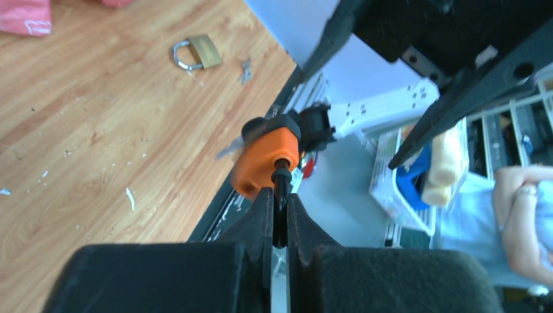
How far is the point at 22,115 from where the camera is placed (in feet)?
1.173

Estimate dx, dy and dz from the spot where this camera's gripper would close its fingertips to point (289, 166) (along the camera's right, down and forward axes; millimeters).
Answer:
(5, -15, 2)

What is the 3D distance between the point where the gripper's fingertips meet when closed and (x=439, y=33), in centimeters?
15.3

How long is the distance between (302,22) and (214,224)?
1.900ft

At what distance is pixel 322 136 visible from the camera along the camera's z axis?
1.818 feet

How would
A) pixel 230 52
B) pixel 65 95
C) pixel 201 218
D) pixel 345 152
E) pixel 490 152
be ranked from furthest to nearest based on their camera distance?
1. pixel 490 152
2. pixel 345 152
3. pixel 230 52
4. pixel 201 218
5. pixel 65 95

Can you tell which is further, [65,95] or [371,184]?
[371,184]

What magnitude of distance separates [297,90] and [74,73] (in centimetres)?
49.5

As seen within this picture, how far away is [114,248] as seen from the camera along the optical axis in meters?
0.034

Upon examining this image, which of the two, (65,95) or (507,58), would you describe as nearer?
(507,58)

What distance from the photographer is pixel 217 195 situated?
52.1cm

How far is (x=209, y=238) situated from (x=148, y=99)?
261 millimetres

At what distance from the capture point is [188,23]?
22.42 inches

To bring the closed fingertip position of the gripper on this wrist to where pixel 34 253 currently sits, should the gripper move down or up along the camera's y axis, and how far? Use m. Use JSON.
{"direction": "down", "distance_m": 0.094}

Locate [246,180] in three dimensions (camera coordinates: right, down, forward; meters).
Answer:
(-0.020, 0.012, 0.160)

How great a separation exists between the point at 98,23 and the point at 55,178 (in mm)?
260

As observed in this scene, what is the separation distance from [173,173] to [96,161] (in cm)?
11.3

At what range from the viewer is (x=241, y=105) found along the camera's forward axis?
611 millimetres

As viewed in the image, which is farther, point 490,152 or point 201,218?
point 490,152

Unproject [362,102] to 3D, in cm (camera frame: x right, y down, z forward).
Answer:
(15.4, -10.9, 53.2)

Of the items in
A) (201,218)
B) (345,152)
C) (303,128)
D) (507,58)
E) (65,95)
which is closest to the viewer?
(507,58)

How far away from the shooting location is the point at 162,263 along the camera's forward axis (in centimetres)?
3.3

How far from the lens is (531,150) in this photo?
3.849m

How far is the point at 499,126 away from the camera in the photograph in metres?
4.189

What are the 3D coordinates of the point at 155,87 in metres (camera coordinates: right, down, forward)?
(-0.220, -0.125, 0.489)

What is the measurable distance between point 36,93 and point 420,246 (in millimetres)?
1052

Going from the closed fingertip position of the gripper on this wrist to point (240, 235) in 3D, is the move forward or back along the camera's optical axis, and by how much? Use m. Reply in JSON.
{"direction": "back", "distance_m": 0.065}
